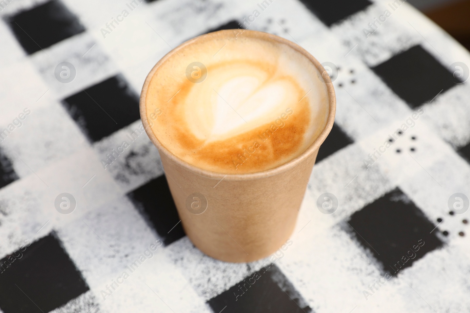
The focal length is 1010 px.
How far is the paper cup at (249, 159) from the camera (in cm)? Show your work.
Edges: (237, 29), (237, 261)
True span ~ 10.4 cm
Apparent span = 261 - 29 = 232 px
Distance from the camera = focal length * true span / apparent span = 1010 * 10.4 / 232 = 45.3 cm
